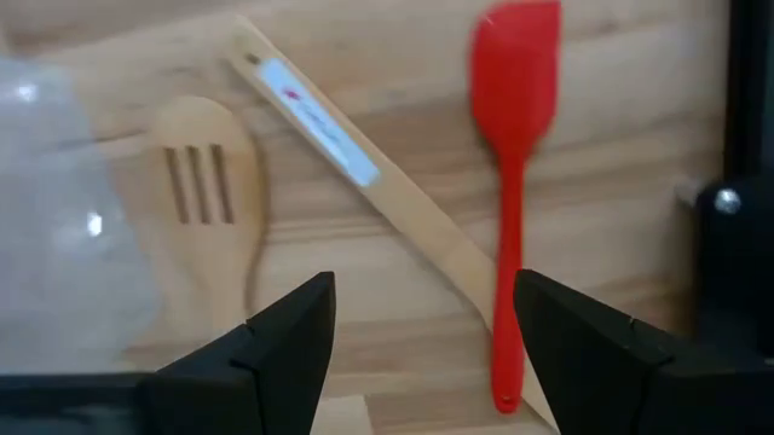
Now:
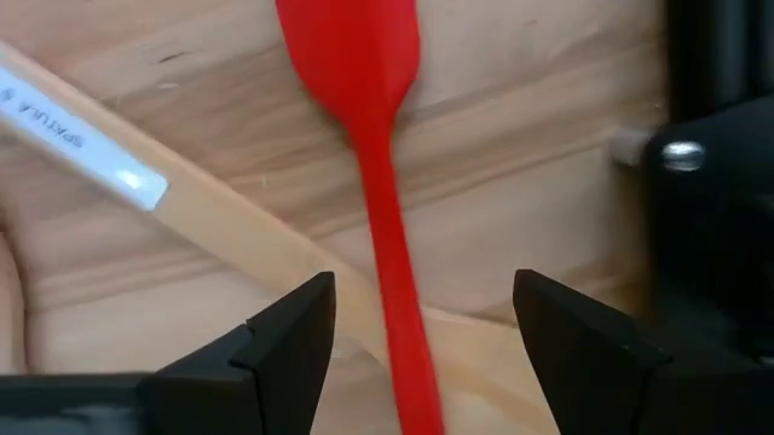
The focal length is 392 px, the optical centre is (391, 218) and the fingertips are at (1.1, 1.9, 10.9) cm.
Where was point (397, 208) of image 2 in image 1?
[520, 210]
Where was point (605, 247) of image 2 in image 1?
[662, 263]
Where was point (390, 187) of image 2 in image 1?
[518, 195]
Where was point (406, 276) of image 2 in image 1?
[517, 259]
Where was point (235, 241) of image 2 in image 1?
[410, 215]
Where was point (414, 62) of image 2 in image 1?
[552, 116]
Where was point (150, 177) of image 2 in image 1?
[369, 166]
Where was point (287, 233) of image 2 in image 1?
[443, 217]
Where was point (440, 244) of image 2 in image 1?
[546, 241]
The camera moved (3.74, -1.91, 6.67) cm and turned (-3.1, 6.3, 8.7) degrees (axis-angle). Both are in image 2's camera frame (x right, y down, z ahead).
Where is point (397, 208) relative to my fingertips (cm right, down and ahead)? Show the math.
Match in image 1: (520, 210)
Lens distortion: small
Corrected for the turn = (520, 210) rotated by (3.1, -6.3, -8.7) degrees = (470, 174)
Shift in x = 470 - 397 = 73 px
Pixels from centre = 470 - 391 = 79 px
Depth = (focal length * move right - pixels from centre * move ahead) / shift = (392 * 3.74 - 79 * 6.67) / 73 = (1466.08 - 526.93) / 73 = 939.15 / 73 = 12.9 cm
Right of the camera = (x - centre x) * depth / focal length = (397 - 391) * 12.9 / 392 = 0.2 cm
Down from the camera = (y - centre y) * depth / focal length = (208 - 218) * 12.9 / 392 = -0.3 cm
Offset = (right, down, depth) - fingertips = (0.2, -0.3, 12.9) - (1.1, 1.9, 10.9) = (-0.9, -2.2, 2.0) cm
Between the fingers? no
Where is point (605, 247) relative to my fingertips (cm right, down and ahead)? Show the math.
Match in image 1: (662, 263)
Lens distortion: small
Corrected for the turn = (662, 263) rotated by (3.1, -6.3, -8.7) degrees = (604, 204)
Shift in y = 204 - 247 = -43 px
Pixels from centre = 204 - 218 = -14 px
Depth = (focal length * move down - pixels from centre * move ahead) / shift = (392 * (-1.91) - (-14) * 6.67) / (-43) = (-748.72 - (-93.38)) / (-43) = -655.34 / (-43) = 15.2 cm
Right of the camera = (x - centre x) * depth / focal length = (605 - 391) * 15.2 / 392 = 8.3 cm
Down from the camera = (y - centre y) * depth / focal length = (247 - 218) * 15.2 / 392 = 1.1 cm
Offset = (right, down, depth) - fingertips = (8.3, 1.1, 15.2) - (1.1, 1.9, 10.9) = (7.2, -0.8, 4.3) cm
Between the fingers? no
